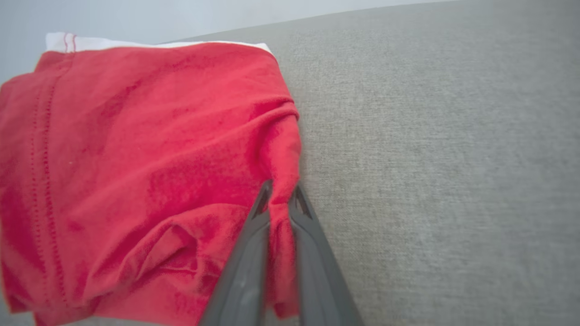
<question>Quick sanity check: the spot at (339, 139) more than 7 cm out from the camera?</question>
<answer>yes</answer>
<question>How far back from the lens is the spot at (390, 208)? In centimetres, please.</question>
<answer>Close to 10.9 cm.</answer>
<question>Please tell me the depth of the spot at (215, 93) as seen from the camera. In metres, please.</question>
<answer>0.136 m.</answer>
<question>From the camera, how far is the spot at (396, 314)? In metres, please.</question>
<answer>Roughly 0.088 m from the viewpoint.</answer>
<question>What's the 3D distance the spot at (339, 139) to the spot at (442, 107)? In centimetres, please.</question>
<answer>Somewhere around 6.8 cm.</answer>
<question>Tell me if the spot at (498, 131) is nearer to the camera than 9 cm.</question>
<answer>no</answer>
